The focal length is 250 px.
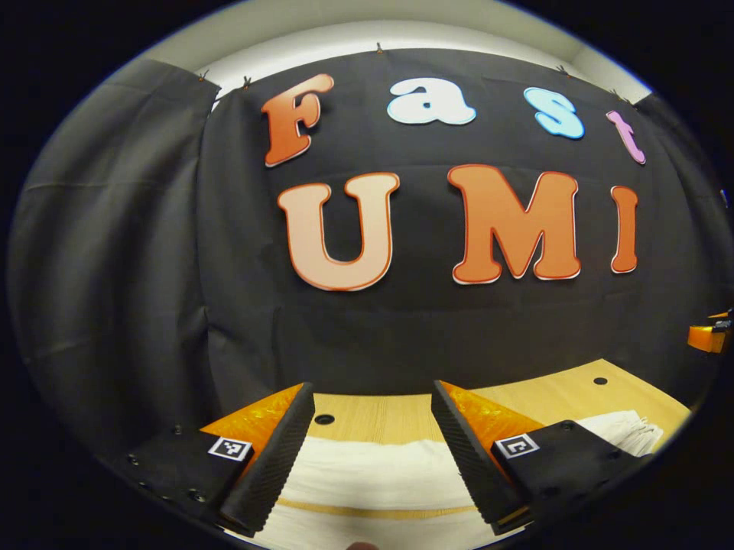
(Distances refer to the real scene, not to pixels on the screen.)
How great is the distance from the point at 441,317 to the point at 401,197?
0.319 metres

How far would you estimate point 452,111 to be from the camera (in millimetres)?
428

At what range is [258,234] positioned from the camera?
563 millimetres

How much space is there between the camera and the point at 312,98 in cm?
48.3

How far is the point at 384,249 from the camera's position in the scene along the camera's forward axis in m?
0.523

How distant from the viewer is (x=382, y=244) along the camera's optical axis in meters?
0.521

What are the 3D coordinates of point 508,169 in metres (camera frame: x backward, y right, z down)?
(-0.432, 0.313, -0.270)

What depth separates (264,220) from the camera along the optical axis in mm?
556

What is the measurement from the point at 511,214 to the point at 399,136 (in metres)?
0.315

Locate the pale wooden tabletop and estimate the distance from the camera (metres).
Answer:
[554, 393], 0.444 metres

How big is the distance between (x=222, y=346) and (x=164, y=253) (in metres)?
0.338

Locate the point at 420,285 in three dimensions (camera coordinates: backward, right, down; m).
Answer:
(-0.525, 0.118, 0.025)

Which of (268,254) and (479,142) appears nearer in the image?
(479,142)

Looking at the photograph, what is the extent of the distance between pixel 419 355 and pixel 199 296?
0.627 meters

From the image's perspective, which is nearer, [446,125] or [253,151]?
[446,125]

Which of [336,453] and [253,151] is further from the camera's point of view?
[253,151]

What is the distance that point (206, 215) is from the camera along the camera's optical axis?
565mm

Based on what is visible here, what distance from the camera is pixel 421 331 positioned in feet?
1.826
